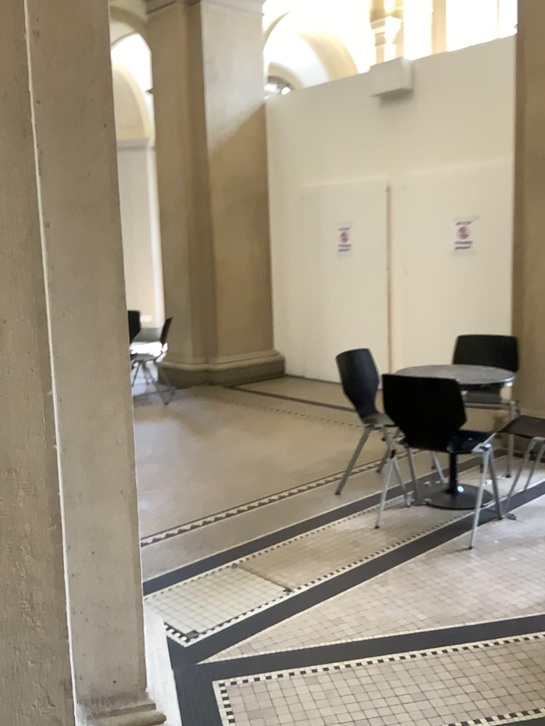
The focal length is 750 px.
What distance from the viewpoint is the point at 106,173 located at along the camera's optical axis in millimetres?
1799

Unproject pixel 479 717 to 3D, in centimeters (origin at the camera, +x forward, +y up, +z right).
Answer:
(232, -108, 63)

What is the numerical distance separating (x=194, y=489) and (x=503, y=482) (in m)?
1.82

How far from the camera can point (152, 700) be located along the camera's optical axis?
2.27m

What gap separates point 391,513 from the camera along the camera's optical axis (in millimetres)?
4045

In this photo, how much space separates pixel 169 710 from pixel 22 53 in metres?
1.91

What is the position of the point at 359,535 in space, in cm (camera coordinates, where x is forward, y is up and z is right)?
(378, -86, 43)

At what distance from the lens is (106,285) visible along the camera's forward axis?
1835 mm

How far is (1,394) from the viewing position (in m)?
1.65

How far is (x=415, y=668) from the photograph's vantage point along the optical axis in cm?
258

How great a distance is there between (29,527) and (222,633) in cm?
135

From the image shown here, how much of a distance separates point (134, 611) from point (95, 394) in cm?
58

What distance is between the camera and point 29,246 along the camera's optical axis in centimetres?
162

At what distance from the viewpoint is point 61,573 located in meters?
1.75

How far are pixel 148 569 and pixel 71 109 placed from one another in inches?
89.7

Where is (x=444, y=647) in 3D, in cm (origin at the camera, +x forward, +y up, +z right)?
(269, -100, 61)

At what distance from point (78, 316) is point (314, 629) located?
5.35ft

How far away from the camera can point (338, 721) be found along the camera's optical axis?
7.58 feet
